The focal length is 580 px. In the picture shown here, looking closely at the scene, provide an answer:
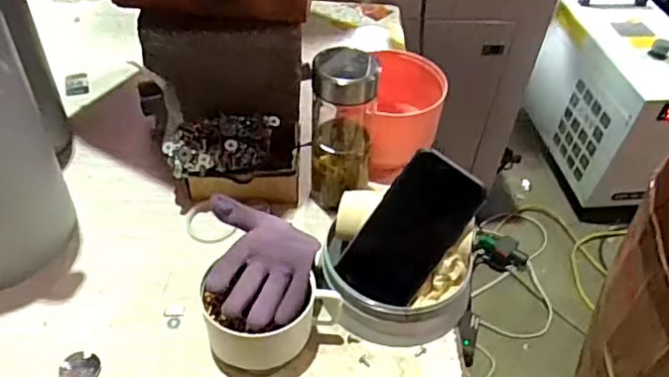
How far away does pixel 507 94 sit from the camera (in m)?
1.340

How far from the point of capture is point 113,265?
0.647 m

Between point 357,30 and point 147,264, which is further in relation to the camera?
point 357,30

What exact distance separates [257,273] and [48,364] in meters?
0.218

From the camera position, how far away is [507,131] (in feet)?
4.627

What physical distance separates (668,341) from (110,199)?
0.776 m

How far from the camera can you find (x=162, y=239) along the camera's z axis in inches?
26.68

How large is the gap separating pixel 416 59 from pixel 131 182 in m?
0.413

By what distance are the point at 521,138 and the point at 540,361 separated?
31.62 inches

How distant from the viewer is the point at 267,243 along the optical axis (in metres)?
0.574

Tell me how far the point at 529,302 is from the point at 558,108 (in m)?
0.626

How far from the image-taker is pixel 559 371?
4.284 ft

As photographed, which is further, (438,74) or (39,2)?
(39,2)

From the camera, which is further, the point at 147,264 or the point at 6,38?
the point at 147,264

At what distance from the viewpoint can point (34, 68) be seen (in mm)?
709

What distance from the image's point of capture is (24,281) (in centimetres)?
62.9

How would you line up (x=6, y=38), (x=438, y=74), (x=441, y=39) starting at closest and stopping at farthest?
(x=6, y=38) < (x=438, y=74) < (x=441, y=39)

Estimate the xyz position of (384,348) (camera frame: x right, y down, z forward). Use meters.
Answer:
(0.052, 0.165, 0.592)

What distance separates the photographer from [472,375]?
1.319m

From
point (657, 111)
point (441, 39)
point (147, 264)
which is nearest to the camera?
point (147, 264)

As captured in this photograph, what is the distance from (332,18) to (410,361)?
0.691 meters

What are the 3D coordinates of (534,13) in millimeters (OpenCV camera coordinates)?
(412, -361, 1186)

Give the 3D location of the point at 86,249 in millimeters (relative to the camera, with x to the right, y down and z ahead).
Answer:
(-283, 70, 659)
